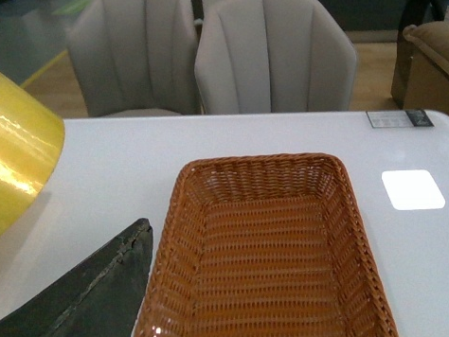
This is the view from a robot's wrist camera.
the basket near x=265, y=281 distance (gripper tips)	39cm
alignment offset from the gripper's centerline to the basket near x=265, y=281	left by 2cm; down by 31cm
